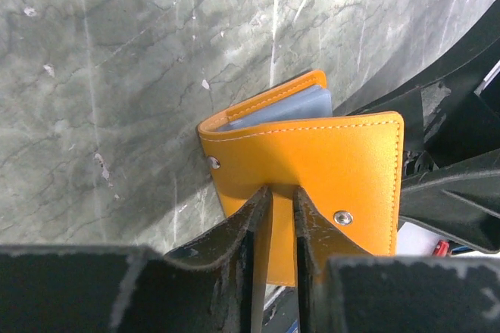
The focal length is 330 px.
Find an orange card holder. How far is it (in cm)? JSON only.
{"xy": [334, 155], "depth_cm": 13.3}
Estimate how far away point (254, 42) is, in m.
0.143
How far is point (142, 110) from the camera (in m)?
0.117
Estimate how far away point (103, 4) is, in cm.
9.6
